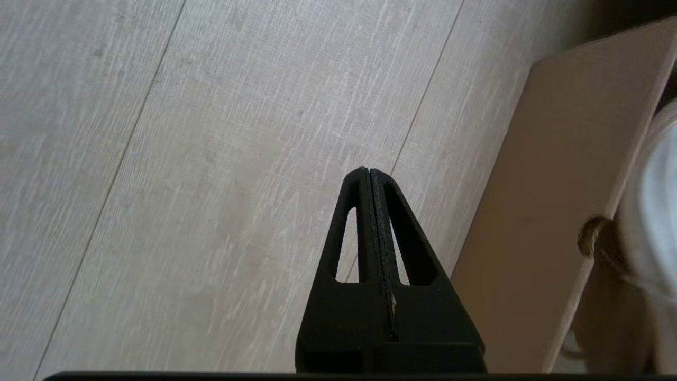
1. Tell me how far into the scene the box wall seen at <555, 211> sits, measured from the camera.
10.2 inches
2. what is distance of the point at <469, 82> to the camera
12.0 inches
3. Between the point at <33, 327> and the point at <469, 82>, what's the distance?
15.7 inches
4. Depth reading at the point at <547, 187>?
10.7 inches
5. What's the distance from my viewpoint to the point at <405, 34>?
11.4 inches
